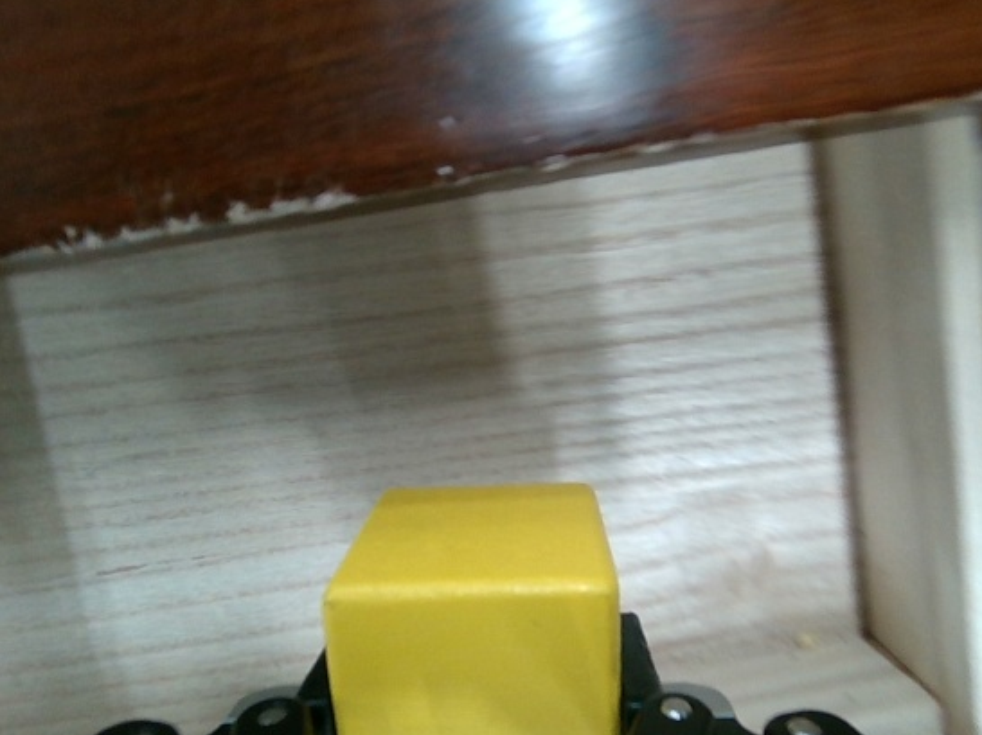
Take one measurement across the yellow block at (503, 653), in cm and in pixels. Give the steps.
Real size ≈ 4.9 cm
Opposite edges: (328, 653), (617, 653)
Apparent size = 617 - 328 = 289 px
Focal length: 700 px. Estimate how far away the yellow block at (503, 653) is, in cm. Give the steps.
Depth = focal length · real size / apparent size = 700 · 4.9 / 289 = 11.9 cm
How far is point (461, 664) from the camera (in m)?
0.12
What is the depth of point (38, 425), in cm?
20.4
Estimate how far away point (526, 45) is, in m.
0.11
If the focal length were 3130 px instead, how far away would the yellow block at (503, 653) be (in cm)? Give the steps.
Depth = focal length · real size / apparent size = 3130 · 4.9 / 289 = 53.1 cm
